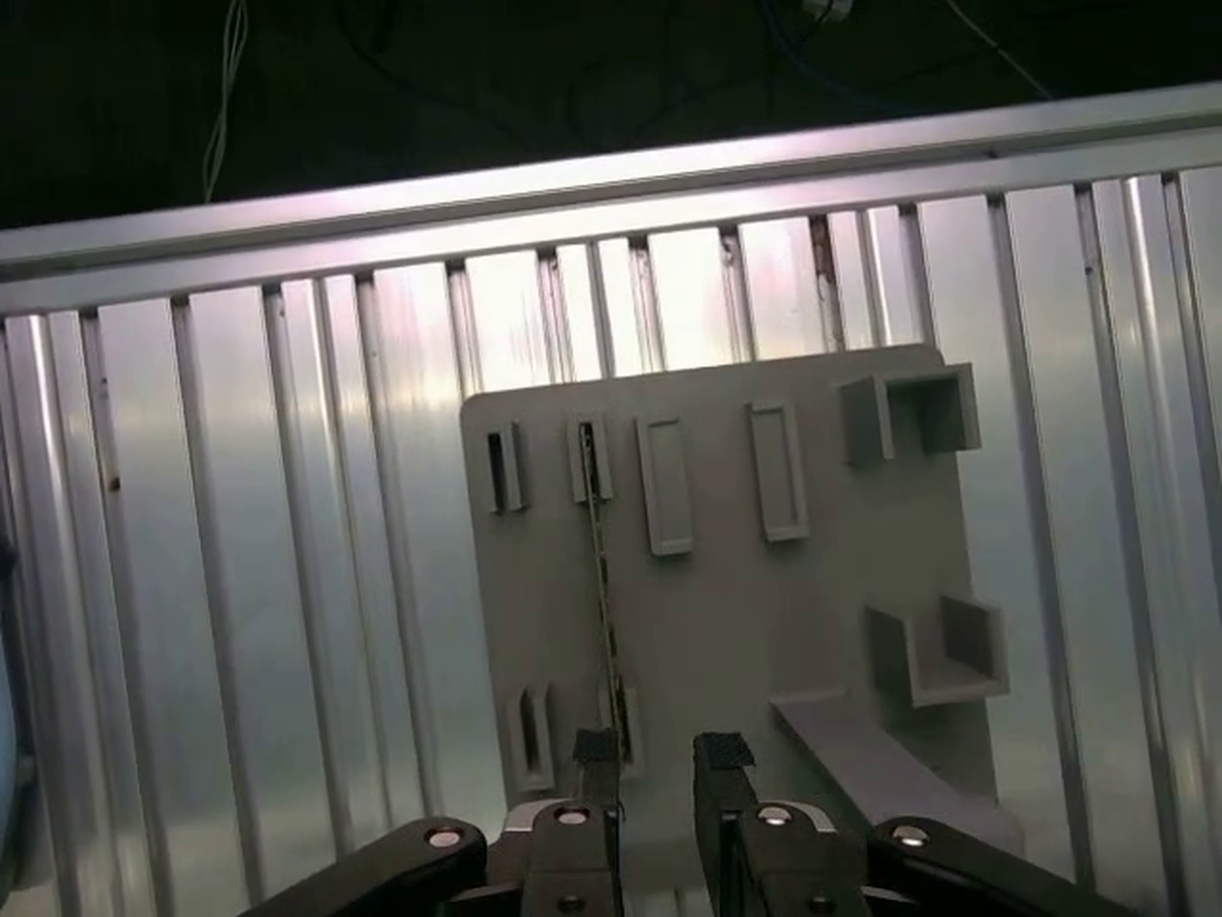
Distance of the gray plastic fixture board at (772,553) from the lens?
317 mm.
